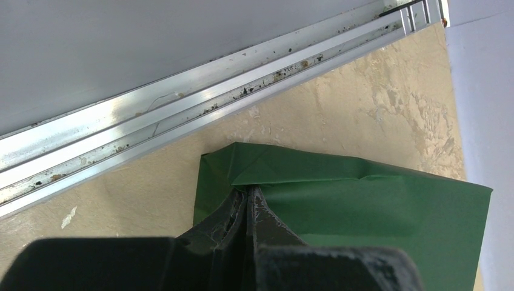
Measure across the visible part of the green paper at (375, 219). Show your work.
Physical size ≈ 23.9 cm
Edge pixels: (198, 179), (481, 244)
Apparent size = √((481 − 198)² + (244 − 179)²) = 290 px
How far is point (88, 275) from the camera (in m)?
0.030
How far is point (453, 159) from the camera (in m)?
0.344
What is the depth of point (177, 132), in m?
0.206
